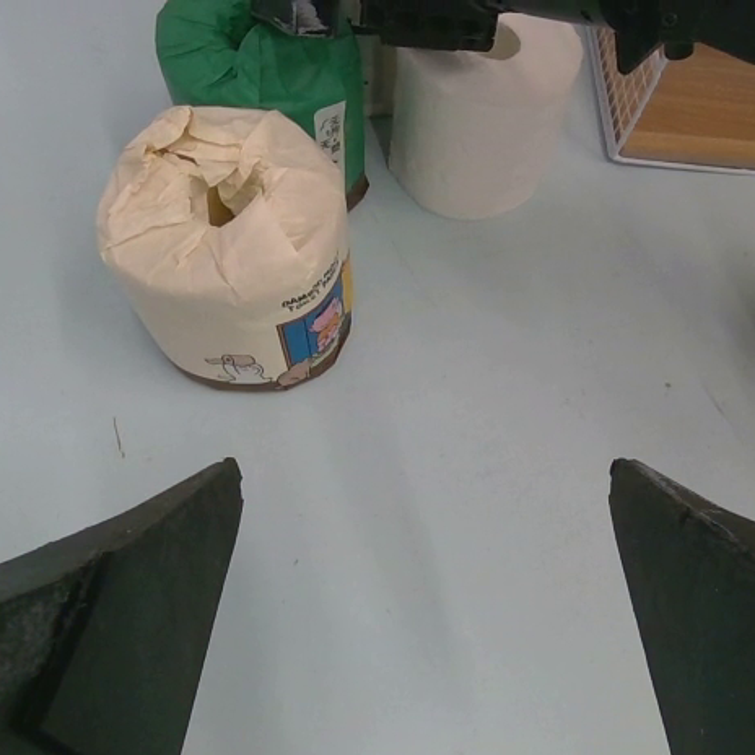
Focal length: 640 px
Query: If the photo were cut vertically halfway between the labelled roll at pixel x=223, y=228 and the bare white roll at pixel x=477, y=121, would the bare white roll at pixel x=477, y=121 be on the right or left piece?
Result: Right
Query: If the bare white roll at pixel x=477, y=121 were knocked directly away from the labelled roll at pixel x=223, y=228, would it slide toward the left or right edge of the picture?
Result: Right
